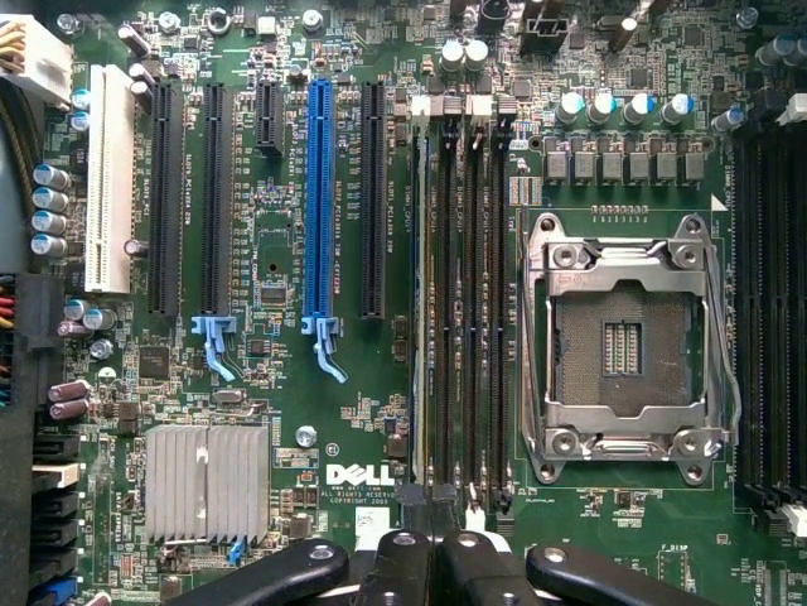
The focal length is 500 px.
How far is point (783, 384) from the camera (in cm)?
18.6
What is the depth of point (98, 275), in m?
0.186
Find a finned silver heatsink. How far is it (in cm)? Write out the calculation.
Position in the image: (206, 472)
Edge pixels: (147, 482), (268, 484)
Apparent span = √((268 − 147)² + (484 − 482)²) = 121 px
Real span ≈ 4.5 cm
Distance from the camera = focal length × real span / apparent span = 500 × 4.5 / 121 = 18.6 cm
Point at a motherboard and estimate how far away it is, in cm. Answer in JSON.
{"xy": [463, 249], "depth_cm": 19.3}
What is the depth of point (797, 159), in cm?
18.8
